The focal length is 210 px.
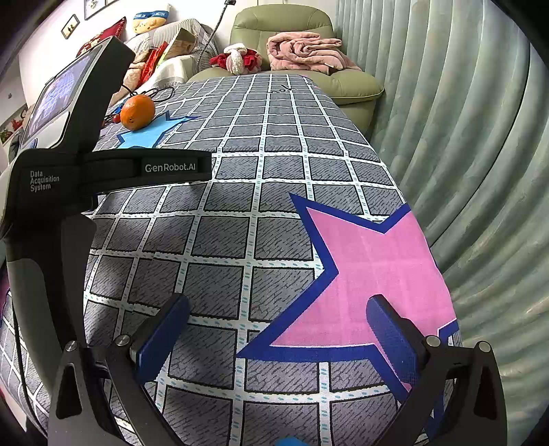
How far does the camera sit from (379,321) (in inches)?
3.51

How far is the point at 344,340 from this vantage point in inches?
3.88

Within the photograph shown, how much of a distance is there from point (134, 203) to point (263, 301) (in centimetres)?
14.8

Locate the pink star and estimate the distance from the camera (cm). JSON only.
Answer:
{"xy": [371, 274], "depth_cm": 12.1}

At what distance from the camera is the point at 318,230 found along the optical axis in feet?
0.47

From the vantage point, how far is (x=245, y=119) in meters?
0.26

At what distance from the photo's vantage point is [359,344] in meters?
0.10

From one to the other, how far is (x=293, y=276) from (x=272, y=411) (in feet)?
0.26

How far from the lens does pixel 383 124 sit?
2.770ft

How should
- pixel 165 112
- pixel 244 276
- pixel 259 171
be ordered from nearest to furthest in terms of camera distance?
1. pixel 244 276
2. pixel 259 171
3. pixel 165 112

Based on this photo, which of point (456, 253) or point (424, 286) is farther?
point (456, 253)

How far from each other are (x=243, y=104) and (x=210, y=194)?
0.23 m

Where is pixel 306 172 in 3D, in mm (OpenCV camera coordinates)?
(27, -56, 184)

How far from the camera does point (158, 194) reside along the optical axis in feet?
0.55

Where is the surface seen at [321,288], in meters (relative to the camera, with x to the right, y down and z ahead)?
(0.026, 0.031, 0.118)

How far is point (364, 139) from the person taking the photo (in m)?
0.23

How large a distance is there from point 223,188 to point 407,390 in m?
0.19

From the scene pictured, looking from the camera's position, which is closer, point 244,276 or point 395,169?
point 244,276
